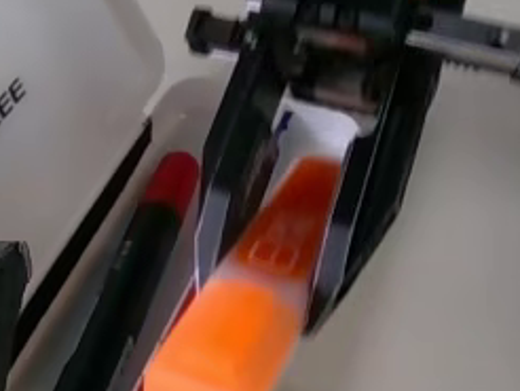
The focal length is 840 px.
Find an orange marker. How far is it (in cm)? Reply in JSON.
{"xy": [212, 377], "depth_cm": 19.4}
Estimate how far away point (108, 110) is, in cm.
32.5
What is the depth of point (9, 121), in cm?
28.3
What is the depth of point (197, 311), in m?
0.210
